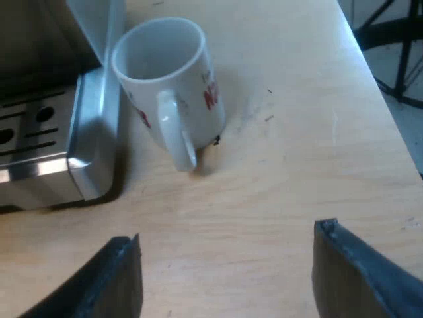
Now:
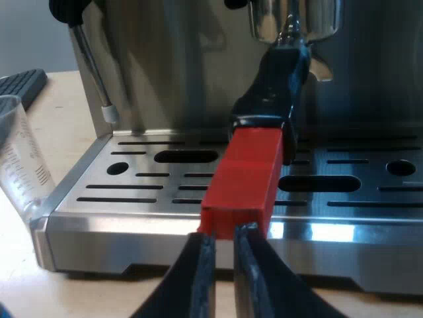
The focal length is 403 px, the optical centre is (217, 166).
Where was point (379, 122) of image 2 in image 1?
[43, 72]
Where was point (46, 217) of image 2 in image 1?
out of view
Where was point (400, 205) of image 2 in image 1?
[32, 148]
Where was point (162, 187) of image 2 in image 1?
out of view
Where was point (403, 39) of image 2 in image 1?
[17, 11]
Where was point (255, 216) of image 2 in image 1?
out of view
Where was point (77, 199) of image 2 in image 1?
out of view
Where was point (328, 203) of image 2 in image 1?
out of view
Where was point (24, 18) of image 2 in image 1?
out of view
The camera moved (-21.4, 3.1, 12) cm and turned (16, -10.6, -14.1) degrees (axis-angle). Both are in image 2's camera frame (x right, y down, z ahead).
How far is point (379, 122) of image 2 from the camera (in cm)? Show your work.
Match in image 1: (43, 72)
Lens distortion: small
Without the rotation = (43, 72) rotated by (-16, 10.6, 14.1) degrees = (142, 160)
Disparity in x = 142 - 379 = -237 px
Pixels from centre = 142 - 217 = -75 px
Depth = (focal length · move right - pixels from centre · move ahead) / disparity = (403 · (-21.4) - (-75) · 12) / (-237) = (-8624.2 - (-900)) / (-237) = -7724.2 / (-237) = 32.6 cm
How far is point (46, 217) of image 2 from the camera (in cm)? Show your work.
Match in image 1: out of view, so can't triangulate
Depth ≈ 30.6 cm
